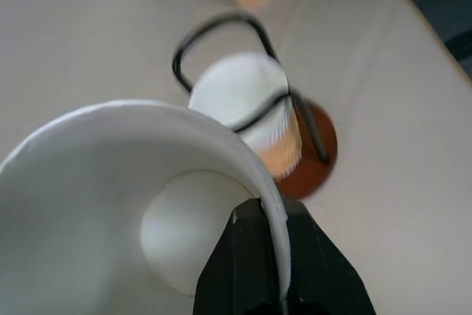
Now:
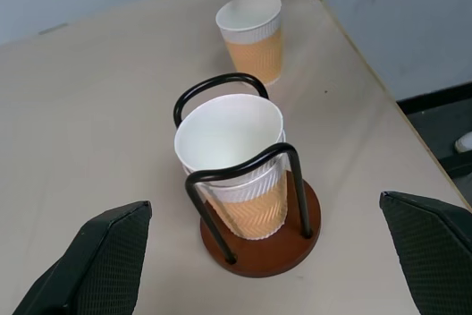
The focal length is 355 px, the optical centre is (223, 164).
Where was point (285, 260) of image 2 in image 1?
[307, 188]
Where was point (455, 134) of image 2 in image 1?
out of view
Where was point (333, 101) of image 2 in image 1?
[340, 8]
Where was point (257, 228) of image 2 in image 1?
[275, 164]
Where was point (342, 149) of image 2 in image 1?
[354, 63]
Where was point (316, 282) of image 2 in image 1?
[338, 204]
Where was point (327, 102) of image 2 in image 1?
[333, 10]
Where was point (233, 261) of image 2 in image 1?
hidden
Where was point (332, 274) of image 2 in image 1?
[354, 194]
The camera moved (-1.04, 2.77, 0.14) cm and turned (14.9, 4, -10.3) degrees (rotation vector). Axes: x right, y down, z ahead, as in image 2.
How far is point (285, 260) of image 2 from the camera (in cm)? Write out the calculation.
Match in image 1: (307, 188)
Lens distortion: small
With the camera's turn undone = (307, 188) rotated by (-14.9, -4, 10.3) degrees = (271, 297)
Parallax in y = 297 - 260 = 37 px
Pixels from centre = 297 - 164 = 133 px
Depth = (focal length * move down - pixels from centre * move ahead) / parallax = (355 * 2.77 - 133 * 0.14) / 37 = (983.35 - 18.62) / 37 = 964.73 / 37 = 26.1 cm
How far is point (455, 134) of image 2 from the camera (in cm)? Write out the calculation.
Match in image 1: out of view, so can't triangulate
Estimated depth ≈ 106.4 cm
